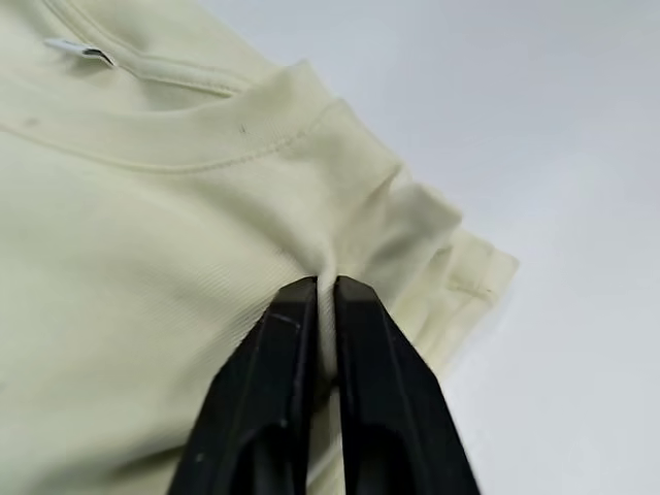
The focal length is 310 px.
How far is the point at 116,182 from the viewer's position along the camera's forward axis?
0.310ft

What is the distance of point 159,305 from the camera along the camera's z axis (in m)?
0.085

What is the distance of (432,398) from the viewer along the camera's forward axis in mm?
59

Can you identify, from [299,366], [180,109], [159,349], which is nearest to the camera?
[299,366]

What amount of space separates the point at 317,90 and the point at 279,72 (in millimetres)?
13

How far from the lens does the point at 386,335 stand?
0.067 meters

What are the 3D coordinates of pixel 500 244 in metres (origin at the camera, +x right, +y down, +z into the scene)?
(0.067, -0.008, 0.123)

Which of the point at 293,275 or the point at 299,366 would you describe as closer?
the point at 299,366

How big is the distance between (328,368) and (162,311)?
47 millimetres

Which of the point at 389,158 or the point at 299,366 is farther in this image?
the point at 389,158

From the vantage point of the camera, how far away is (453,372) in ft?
0.348

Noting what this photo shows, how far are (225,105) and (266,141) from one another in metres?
0.019

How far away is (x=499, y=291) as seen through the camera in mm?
113

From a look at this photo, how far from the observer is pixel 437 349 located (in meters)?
0.104

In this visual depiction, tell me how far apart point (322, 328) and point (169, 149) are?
7.5 cm

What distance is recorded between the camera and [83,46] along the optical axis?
0.118 meters

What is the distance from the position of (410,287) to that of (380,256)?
0.015 metres

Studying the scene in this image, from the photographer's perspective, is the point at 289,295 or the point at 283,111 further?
the point at 283,111

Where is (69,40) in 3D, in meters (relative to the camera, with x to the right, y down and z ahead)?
(-0.101, -0.087, 0.119)

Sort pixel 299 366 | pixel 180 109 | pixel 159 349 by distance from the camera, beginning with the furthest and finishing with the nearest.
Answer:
pixel 180 109
pixel 159 349
pixel 299 366

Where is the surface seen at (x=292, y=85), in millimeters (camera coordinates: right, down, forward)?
(-12, -58, 101)

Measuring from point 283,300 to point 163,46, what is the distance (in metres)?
0.112

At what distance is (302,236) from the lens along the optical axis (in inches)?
3.60
